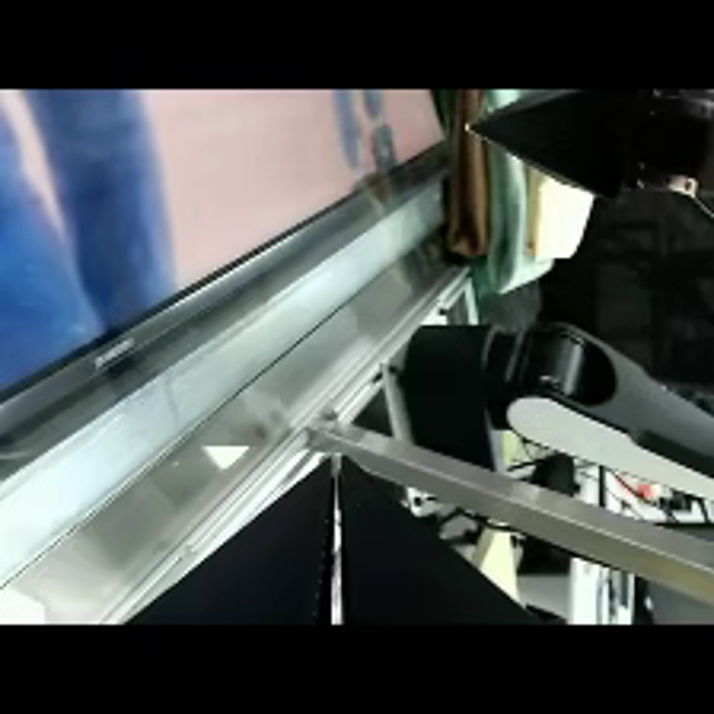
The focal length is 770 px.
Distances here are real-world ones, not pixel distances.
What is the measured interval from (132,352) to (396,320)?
12.92 inches

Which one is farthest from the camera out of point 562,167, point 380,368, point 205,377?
point 380,368

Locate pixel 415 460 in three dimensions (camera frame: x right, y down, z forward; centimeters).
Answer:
(5.0, 5.5, 46.5)

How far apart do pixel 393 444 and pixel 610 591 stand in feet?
4.94

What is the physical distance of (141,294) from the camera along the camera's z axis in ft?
1.35

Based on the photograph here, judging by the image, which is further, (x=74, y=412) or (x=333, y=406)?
(x=333, y=406)

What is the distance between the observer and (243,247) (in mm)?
503

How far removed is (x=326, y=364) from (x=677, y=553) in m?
0.29

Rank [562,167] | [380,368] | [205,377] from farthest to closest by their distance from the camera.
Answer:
1. [380,368]
2. [205,377]
3. [562,167]

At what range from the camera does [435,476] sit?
0.45m

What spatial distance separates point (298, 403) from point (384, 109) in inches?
11.63

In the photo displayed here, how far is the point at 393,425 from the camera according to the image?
0.64 metres

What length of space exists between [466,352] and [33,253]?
1.241 ft

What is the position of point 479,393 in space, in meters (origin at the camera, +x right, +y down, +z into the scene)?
(0.119, 0.020, 0.619)

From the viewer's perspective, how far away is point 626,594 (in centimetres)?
196.7

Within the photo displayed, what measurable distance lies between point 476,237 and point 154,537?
20.26 inches

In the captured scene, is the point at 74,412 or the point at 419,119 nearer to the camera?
the point at 74,412

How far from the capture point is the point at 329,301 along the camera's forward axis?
578mm

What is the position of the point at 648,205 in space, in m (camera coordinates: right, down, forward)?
(0.646, -0.336, 1.567)

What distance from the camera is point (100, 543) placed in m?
0.38

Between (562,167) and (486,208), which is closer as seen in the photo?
(562,167)

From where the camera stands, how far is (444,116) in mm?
756

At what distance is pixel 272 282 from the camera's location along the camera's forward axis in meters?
0.52
